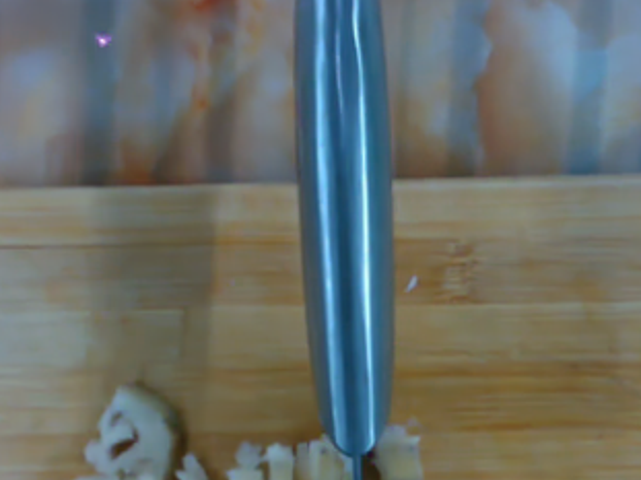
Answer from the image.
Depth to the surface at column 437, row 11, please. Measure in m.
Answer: 0.303 meters.
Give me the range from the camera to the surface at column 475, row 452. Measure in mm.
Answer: 291 millimeters.
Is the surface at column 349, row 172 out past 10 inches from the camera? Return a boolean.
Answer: False
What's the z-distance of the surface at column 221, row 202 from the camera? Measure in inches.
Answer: 11.7 inches.
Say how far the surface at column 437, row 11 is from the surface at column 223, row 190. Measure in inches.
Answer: 3.6 inches.
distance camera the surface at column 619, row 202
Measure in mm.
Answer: 284 millimeters.
